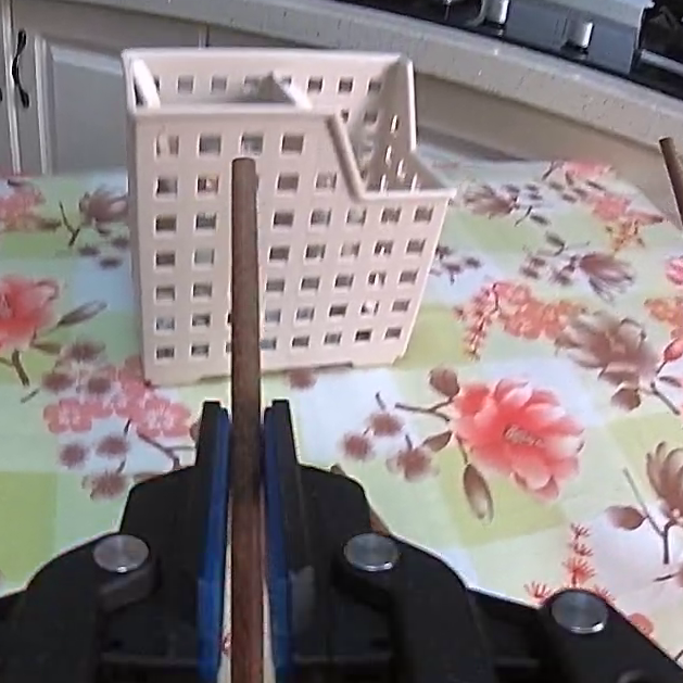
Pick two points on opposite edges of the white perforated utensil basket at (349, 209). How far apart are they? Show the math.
Real size ≈ 16.1 cm
Opposite edges: (284, 50), (301, 366)
Apparent size = √((301 − 284)² + (366 − 50)²) = 316 px
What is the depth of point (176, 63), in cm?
31.9
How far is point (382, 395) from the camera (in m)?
0.338
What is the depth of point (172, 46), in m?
0.840
